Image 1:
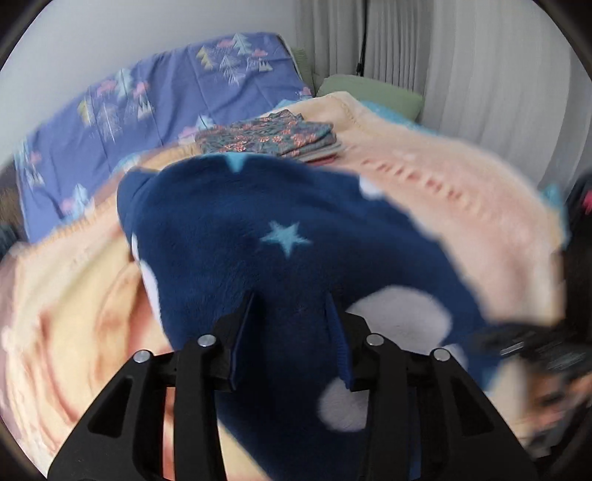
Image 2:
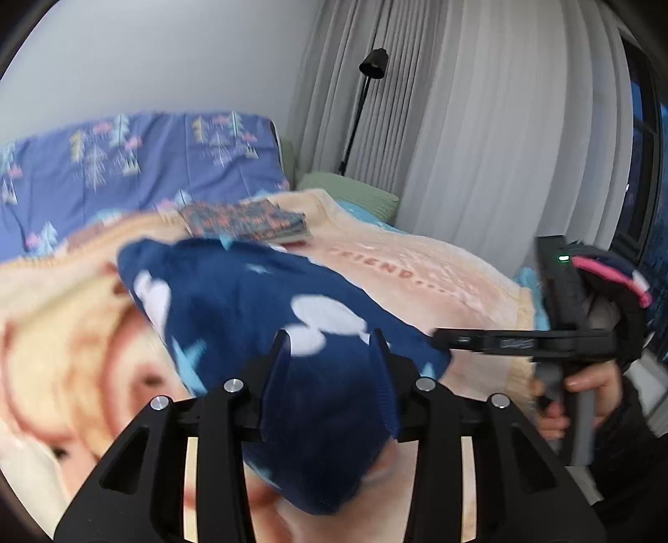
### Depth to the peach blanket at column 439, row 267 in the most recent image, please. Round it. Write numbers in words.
Twenty-one inches

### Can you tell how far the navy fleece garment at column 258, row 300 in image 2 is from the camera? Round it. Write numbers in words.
Eight inches

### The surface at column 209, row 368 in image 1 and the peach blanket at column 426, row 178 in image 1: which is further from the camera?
The peach blanket at column 426, row 178 in image 1

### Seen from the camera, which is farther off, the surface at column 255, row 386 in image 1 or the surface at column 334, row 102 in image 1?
The surface at column 334, row 102 in image 1

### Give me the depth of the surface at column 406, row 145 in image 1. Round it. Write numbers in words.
Eighteen inches

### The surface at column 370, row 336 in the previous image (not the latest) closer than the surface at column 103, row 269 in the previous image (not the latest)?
Yes

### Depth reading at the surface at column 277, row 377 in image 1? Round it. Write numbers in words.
Four inches

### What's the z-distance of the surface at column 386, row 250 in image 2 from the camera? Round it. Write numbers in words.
Twenty-two inches

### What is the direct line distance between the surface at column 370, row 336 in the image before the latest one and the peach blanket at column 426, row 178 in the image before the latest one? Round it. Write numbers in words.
Thirteen inches

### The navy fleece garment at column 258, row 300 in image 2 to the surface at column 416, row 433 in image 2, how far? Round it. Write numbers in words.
Six inches

